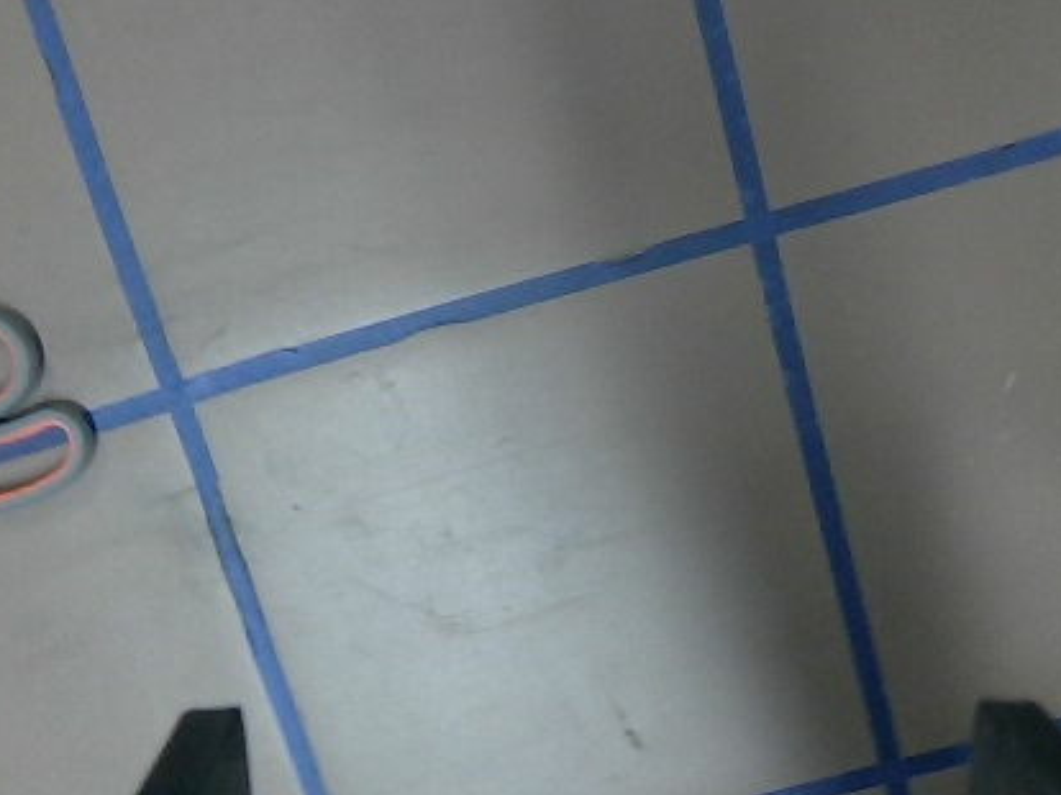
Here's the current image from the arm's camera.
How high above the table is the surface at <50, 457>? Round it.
Its height is 0 centimeters.
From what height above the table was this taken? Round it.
The camera is at 47 centimeters.
